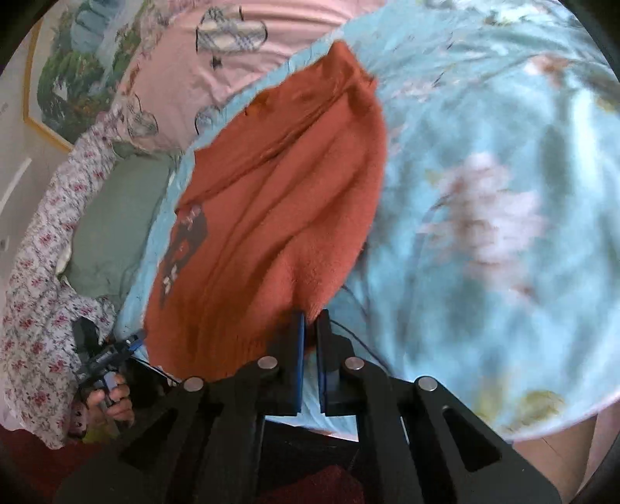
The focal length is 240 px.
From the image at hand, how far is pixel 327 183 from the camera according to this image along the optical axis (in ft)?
0.541

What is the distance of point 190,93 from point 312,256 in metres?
0.739

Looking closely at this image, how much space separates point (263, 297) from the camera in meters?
0.138

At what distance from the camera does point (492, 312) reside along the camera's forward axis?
7.2cm

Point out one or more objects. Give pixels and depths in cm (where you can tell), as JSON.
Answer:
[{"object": "floral sheet", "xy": [484, 213], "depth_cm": 8.7}, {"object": "sweater", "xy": [279, 217]}, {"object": "patterned panel", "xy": [182, 248]}, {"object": "flower-print cloth", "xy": [43, 310]}]

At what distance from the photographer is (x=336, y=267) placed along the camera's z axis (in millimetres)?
125

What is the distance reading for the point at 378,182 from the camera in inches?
5.51

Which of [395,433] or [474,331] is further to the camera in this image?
[474,331]

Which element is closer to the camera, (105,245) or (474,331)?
(474,331)

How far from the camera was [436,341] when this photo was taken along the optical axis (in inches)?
3.36

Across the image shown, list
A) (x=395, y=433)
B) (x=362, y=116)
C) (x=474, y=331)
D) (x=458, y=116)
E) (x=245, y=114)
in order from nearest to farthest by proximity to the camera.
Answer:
(x=395, y=433) → (x=474, y=331) → (x=458, y=116) → (x=362, y=116) → (x=245, y=114)

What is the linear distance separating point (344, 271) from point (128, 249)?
757mm

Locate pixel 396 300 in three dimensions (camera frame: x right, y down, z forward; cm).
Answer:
(4.2, 2.1, 10.5)

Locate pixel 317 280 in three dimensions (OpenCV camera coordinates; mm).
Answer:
(5, 13, 127)

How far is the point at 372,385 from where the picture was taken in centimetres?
6.8

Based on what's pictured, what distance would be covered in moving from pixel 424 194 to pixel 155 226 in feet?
2.528

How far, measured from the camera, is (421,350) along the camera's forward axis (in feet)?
0.291

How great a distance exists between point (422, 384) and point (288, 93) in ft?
1.509
